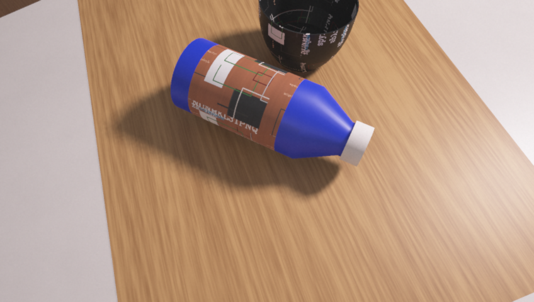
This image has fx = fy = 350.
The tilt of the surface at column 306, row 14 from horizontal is 68 degrees.
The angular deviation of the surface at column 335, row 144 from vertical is 28 degrees.
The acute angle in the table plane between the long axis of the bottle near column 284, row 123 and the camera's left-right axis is 27 degrees.
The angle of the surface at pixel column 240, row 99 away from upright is 49 degrees.
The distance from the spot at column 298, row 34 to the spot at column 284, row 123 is 3.0 inches.
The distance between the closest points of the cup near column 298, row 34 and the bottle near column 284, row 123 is 0.9 inches.
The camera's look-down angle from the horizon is 61 degrees.
